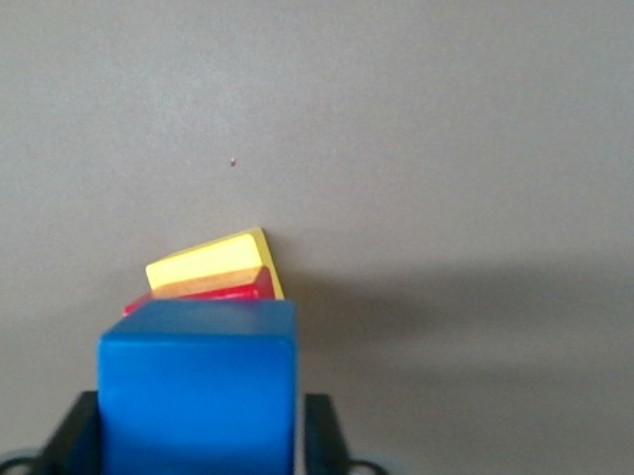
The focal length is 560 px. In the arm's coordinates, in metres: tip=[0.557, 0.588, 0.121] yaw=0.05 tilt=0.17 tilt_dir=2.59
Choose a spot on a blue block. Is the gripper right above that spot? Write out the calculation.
Blue block: at (197, 413)
Where the gripper would land: (209, 423)
Error right in the picture ≈ 0.001 m
Error up in the picture ≈ 0.011 m
Picture right, in the arm's axes = (cos(yaw), sin(yaw)) = (cos(0.05), sin(0.05)) = (0.999, 0.050)
Picture up, in the arm's axes = (-sin(yaw), cos(yaw)) = (-0.050, 0.999)
Move = error right × picture right + error up × picture up = 0.001 × (0.999, 0.050) + 0.011 × (-0.050, 0.999) = (0.000, 0.011) m
Target = tip + move = (0.557, 0.588) + (0.000, 0.011) = (0.557, 0.599) m
Length of the move = √(0.000² + 0.011²) = 0.011 m
Lined up (within 0.02 m)? 0.011 < 0.02, so yes
